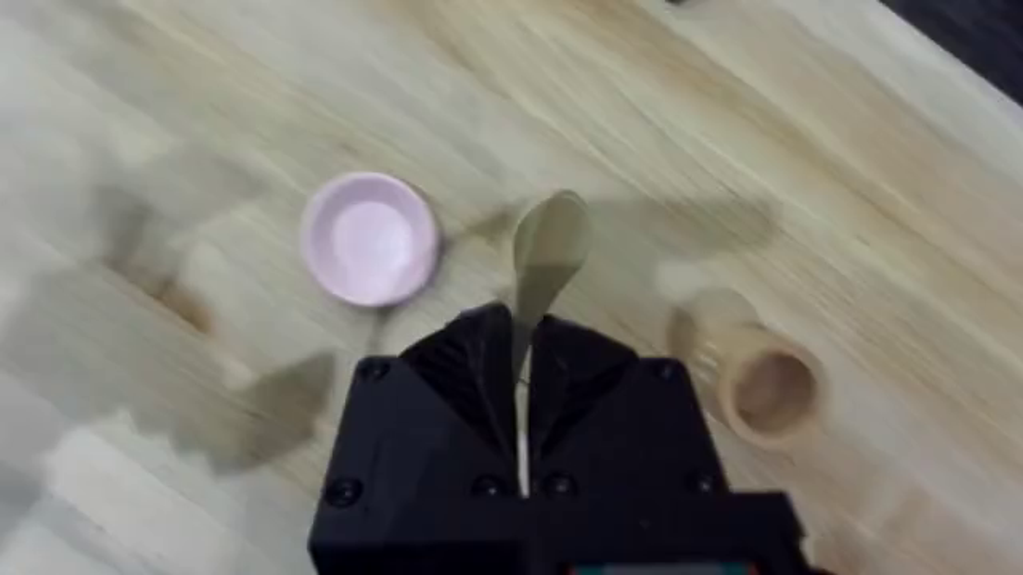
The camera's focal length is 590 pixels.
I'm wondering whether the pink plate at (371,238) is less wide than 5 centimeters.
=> no
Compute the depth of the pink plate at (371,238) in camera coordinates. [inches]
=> Roughly 13.9 inches from the viewpoint.
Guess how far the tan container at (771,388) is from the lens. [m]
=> Somewhere near 0.323 meters.
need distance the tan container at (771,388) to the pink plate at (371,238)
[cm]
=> 24.6 centimeters or so.
